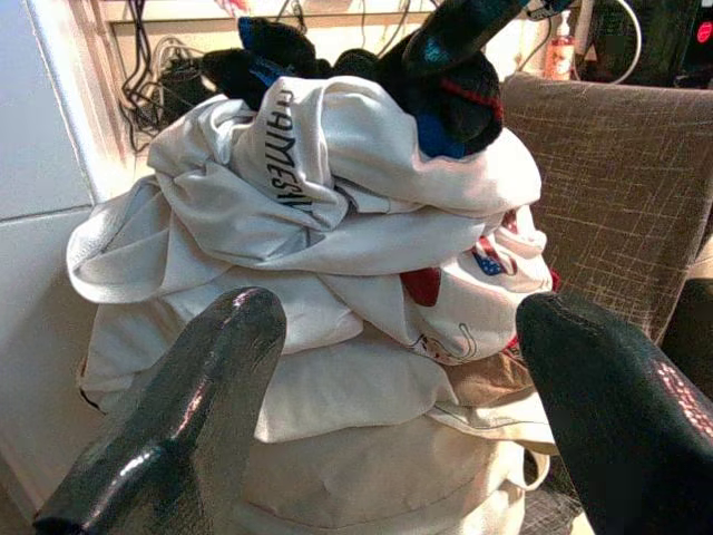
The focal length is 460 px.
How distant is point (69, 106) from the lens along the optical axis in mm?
281

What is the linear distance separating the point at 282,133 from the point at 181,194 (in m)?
0.069

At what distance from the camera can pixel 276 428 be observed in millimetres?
244

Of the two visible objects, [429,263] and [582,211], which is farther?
[582,211]

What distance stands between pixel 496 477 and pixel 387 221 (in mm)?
212

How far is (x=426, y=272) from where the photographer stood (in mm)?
244

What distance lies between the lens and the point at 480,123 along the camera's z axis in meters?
0.231

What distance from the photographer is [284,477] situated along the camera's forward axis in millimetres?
281

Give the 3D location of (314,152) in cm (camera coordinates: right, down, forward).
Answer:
(-2.1, -4.9, 18.9)

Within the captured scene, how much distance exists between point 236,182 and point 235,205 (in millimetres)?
11

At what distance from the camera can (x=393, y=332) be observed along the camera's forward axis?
24.7 centimetres

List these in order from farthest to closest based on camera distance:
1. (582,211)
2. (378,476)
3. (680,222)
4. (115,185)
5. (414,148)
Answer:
1. (582,211)
2. (680,222)
3. (115,185)
4. (378,476)
5. (414,148)

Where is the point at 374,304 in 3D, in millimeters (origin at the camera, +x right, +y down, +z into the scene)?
(5, 19, 240)

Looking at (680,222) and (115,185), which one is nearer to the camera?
(115,185)

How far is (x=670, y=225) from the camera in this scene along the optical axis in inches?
18.06

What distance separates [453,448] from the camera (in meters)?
0.282

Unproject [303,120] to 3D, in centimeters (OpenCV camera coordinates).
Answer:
(-2.5, -6.1, 18.4)

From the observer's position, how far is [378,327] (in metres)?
0.245

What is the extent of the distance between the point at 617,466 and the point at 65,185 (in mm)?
340

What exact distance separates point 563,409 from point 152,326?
212 millimetres

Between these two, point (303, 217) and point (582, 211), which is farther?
point (582, 211)

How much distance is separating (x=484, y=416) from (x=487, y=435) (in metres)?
0.013

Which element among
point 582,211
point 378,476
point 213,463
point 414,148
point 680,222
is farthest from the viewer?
point 582,211
